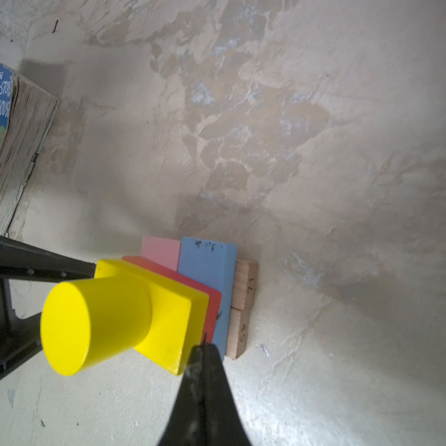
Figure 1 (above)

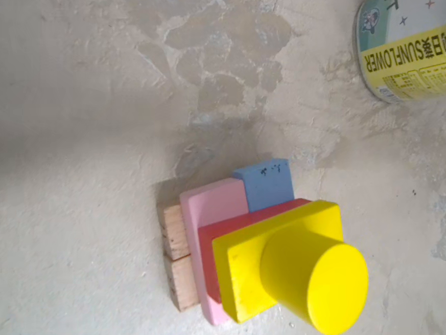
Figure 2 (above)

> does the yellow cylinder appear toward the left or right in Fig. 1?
left
